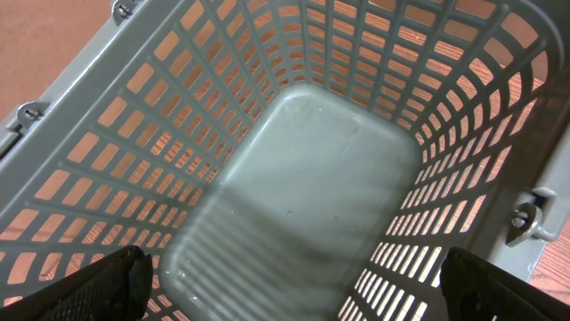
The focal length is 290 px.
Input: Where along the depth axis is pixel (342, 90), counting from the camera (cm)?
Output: 41 centimetres.
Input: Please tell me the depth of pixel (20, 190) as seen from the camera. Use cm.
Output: 19 centimetres.
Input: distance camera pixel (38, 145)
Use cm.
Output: 19 centimetres.
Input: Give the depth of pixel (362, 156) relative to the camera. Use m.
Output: 0.41 metres.
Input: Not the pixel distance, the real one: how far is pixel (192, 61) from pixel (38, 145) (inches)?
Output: 5 inches.
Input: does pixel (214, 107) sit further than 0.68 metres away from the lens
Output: No.
